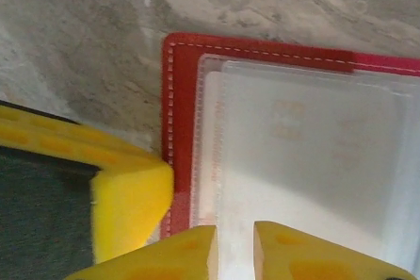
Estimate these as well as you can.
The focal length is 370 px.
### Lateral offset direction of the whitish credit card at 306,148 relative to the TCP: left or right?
Right

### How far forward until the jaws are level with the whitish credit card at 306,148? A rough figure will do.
2 cm

